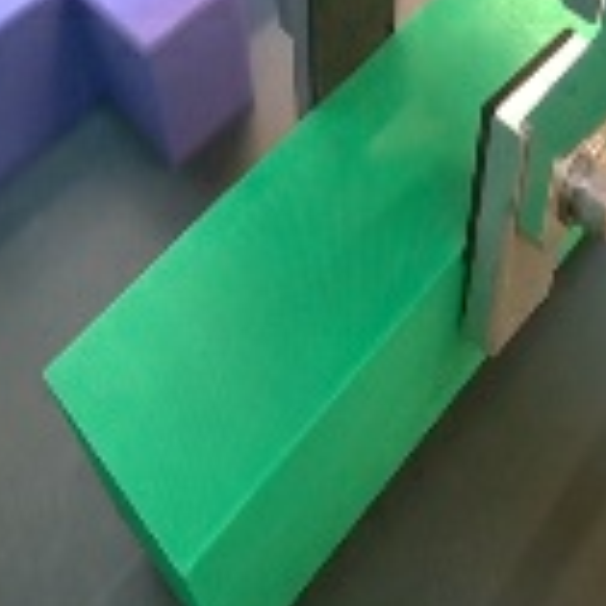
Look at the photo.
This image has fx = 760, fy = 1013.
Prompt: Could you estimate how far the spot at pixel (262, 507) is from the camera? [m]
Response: It's about 0.123 m away.

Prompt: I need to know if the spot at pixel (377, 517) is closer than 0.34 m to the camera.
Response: yes

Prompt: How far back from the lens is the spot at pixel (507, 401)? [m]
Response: It's about 0.165 m away.

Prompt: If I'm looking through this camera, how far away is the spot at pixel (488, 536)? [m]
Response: That's 0.151 m.

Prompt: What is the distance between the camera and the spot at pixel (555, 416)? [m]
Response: Approximately 0.163 m.

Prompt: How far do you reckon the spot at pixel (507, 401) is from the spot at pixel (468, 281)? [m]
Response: Close to 0.034 m.

